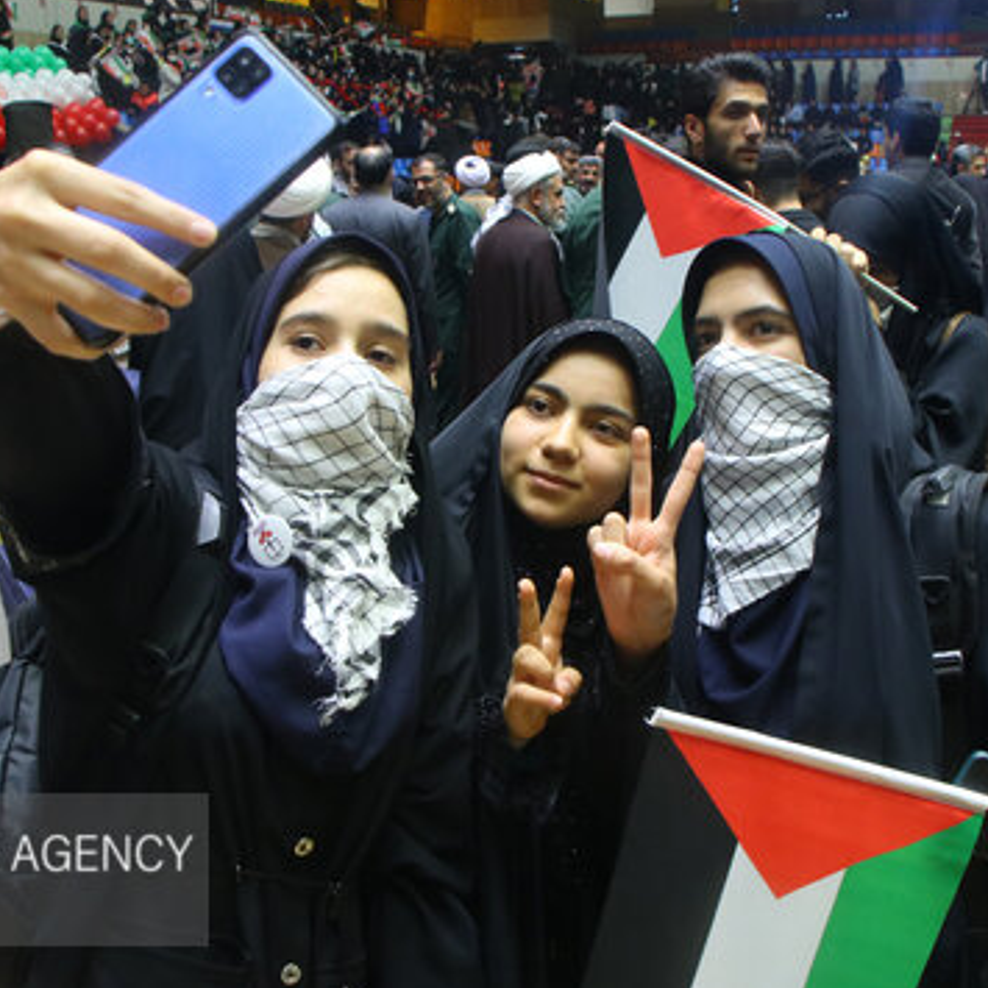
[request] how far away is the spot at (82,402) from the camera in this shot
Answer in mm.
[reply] 727
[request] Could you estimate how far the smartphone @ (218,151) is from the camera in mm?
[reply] 700
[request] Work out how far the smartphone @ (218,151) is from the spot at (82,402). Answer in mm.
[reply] 133
